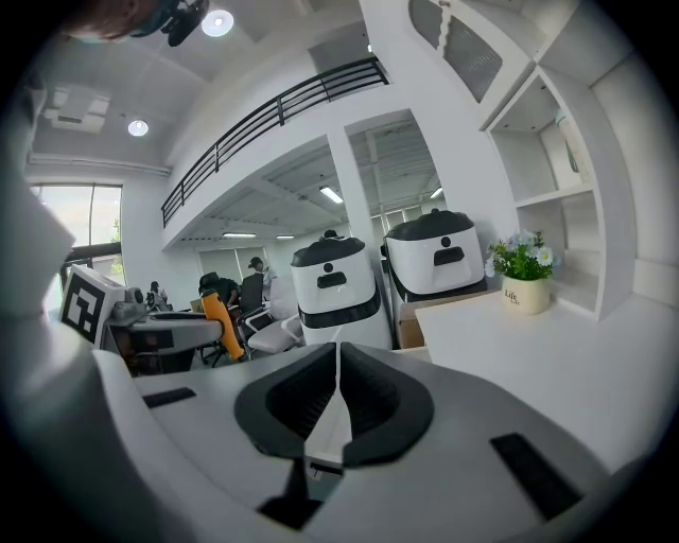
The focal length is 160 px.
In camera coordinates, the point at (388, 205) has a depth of 510.5 cm.
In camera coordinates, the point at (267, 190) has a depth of 269.3 cm.
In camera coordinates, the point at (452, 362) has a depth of 22.3 cm.
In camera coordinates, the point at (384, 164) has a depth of 300.0 cm.
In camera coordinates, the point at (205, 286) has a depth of 184.1 cm.
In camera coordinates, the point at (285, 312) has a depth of 147.2 cm.
